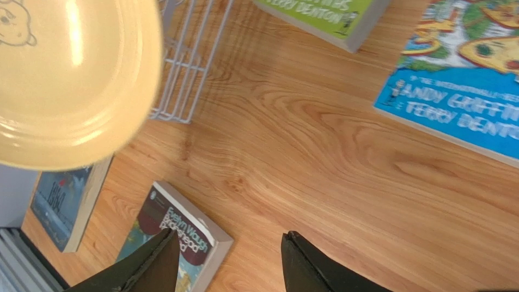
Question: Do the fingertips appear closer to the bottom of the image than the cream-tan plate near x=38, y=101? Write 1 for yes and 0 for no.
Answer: 1

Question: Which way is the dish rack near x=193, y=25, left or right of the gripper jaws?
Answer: Left

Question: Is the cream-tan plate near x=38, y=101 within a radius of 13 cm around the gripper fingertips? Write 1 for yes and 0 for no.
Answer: 0

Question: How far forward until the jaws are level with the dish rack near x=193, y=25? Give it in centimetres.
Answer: About 37 cm

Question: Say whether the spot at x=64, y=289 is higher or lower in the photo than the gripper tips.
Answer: Lower

